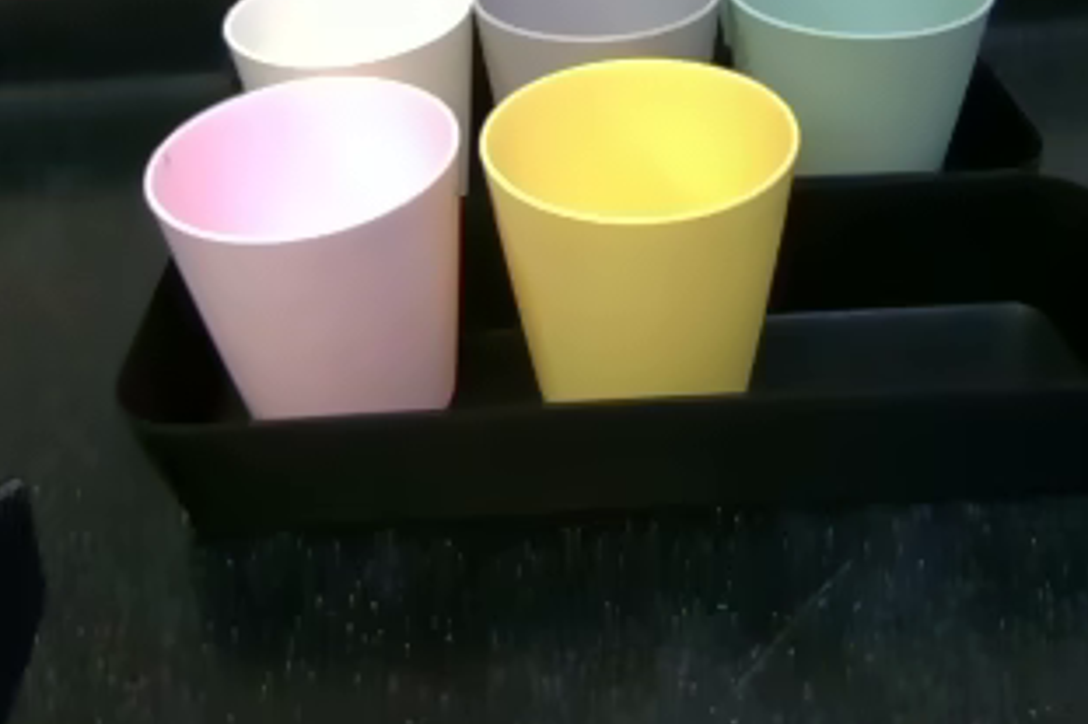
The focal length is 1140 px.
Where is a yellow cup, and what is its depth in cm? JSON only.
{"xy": [638, 229], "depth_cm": 23.7}
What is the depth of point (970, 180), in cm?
31.6
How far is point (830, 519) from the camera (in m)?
0.283
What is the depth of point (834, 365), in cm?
32.5
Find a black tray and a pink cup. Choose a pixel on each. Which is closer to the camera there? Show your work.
Black tray: pixel (648, 459), depth ≈ 27.2 cm
Pink cup: pixel (306, 246), depth ≈ 24.2 cm
Comparison: 24.2 < 27.2
Closer: pink cup
